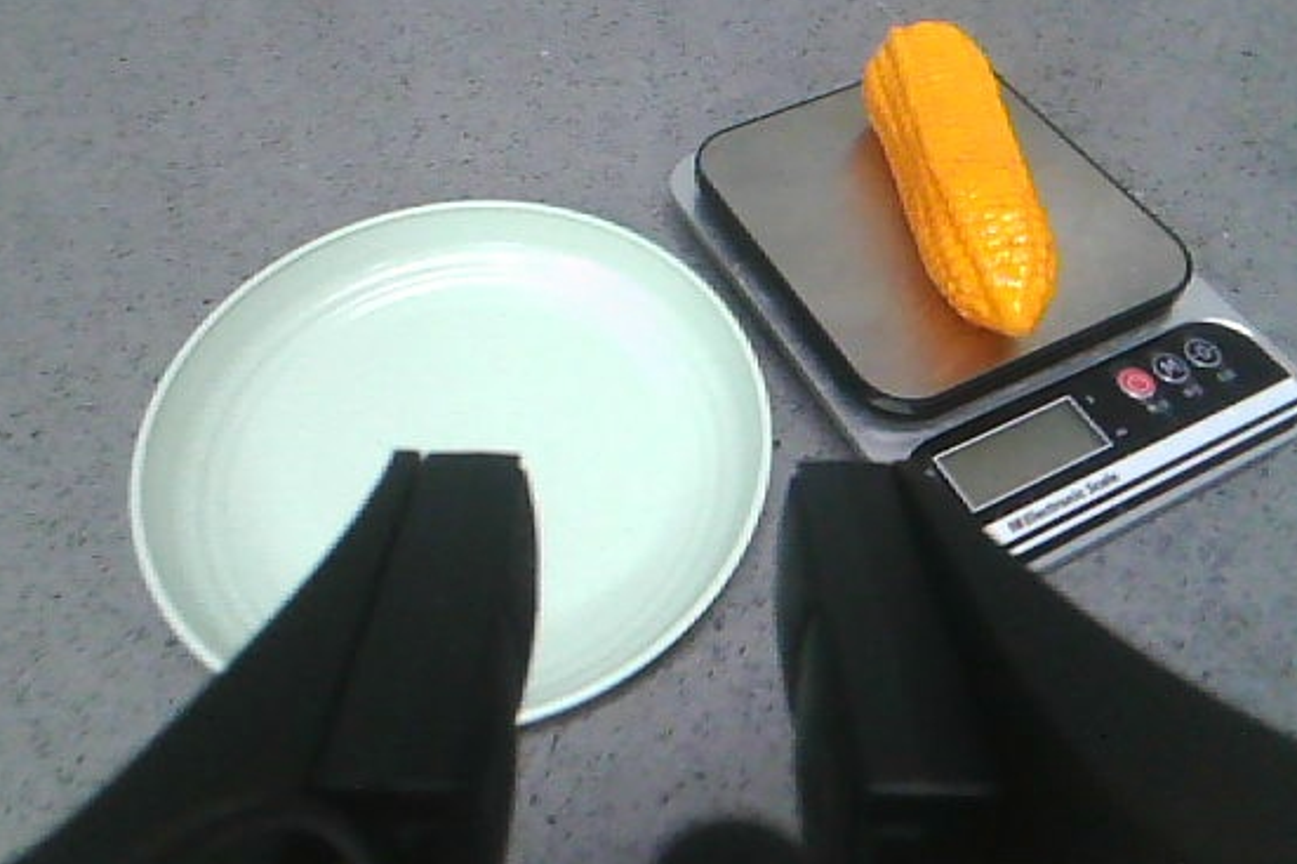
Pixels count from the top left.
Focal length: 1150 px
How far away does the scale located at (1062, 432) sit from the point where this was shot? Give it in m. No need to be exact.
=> 0.37 m
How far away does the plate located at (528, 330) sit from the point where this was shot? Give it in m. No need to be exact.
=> 0.42 m
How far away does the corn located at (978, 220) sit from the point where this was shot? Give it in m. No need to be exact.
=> 0.37 m
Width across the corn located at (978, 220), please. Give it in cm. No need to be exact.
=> 4 cm
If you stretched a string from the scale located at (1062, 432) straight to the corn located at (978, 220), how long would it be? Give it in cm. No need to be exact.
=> 7 cm
